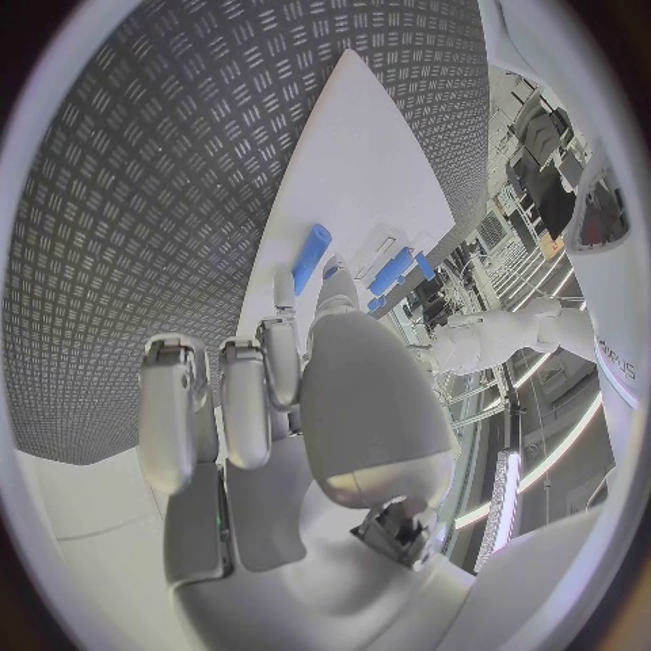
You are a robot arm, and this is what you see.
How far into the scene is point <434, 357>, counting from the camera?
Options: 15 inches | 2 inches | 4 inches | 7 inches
15 inches

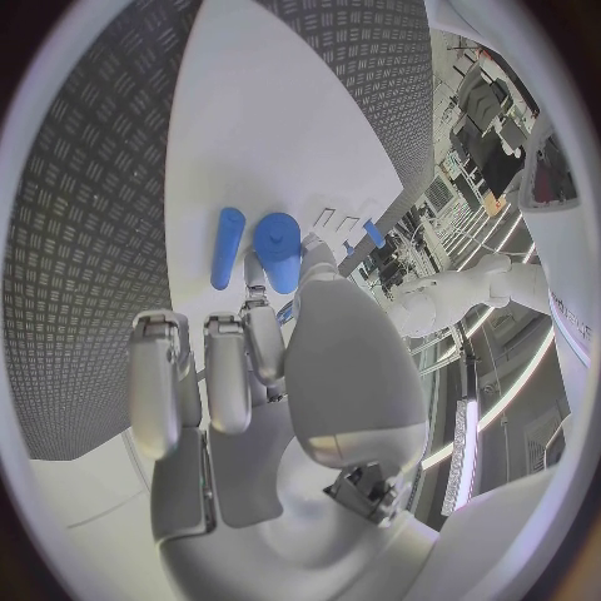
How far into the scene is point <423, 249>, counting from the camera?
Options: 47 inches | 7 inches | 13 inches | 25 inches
25 inches

